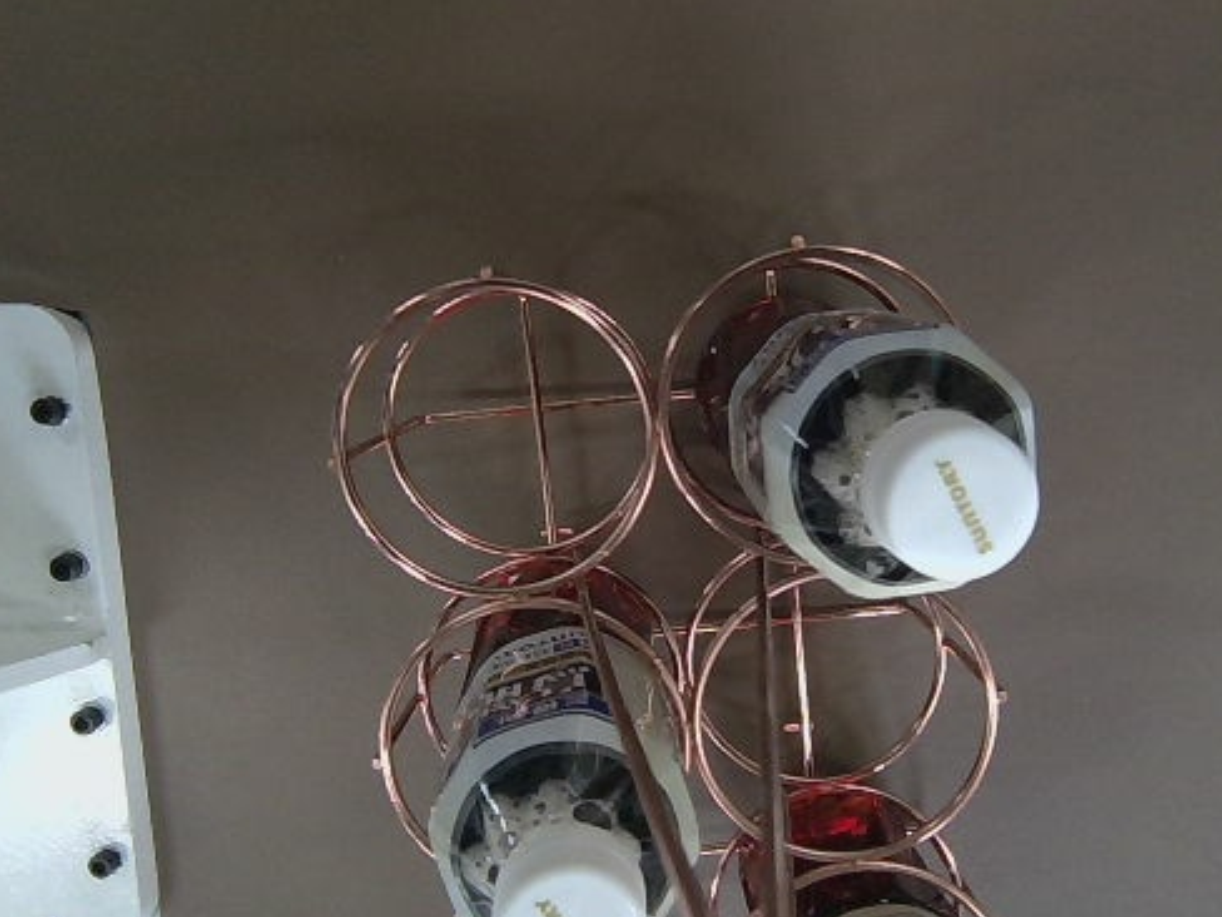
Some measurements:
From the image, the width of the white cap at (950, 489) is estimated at 36 mm.
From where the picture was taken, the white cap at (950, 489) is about 228 mm away.
